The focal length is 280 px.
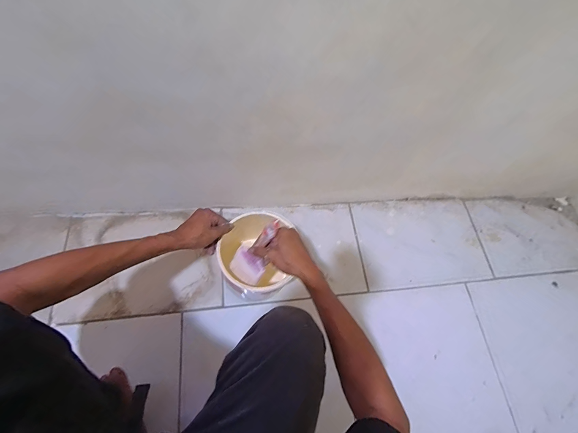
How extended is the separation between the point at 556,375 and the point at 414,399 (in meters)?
0.365

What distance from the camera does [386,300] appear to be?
75.5cm

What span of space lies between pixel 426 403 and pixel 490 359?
0.207 meters

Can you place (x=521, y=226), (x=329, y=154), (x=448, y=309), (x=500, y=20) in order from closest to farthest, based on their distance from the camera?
(x=500, y=20), (x=329, y=154), (x=448, y=309), (x=521, y=226)

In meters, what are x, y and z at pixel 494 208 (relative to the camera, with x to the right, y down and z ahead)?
(0.658, -0.025, 0.900)

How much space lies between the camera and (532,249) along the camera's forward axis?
0.835 metres

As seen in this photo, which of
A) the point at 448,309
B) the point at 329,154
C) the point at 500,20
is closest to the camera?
the point at 500,20

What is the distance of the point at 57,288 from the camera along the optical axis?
380mm

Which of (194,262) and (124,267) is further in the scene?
(194,262)

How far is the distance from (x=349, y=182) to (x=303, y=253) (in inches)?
12.97

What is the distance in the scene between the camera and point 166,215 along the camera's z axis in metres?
0.797

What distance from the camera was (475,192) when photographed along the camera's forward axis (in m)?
0.882

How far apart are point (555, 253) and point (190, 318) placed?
105.3cm

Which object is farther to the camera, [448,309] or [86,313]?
[448,309]

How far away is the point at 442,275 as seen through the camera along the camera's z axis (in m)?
0.788

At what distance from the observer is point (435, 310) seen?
2.435 ft

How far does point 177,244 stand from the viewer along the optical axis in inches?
20.72

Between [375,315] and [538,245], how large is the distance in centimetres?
55.4

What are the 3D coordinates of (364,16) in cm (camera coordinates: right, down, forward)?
(10.3, -27.5, 38.6)

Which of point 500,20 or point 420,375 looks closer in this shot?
point 500,20

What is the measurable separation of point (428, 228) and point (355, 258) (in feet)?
0.829

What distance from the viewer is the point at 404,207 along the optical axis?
88.4cm

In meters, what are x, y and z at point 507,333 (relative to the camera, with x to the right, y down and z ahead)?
(0.588, 0.315, 0.758)
